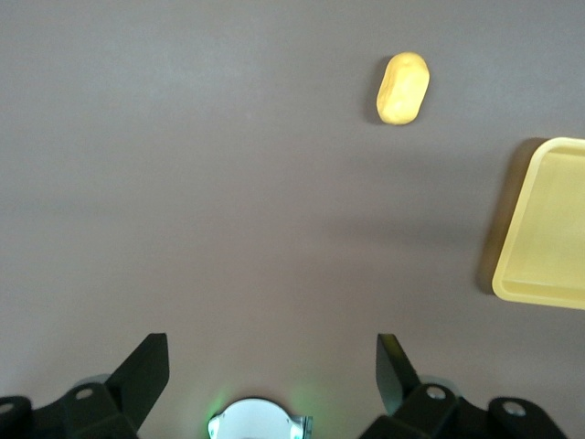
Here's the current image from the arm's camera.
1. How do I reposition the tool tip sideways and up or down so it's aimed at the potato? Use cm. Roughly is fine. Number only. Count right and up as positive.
(15, 21)
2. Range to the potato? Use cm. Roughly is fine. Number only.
46
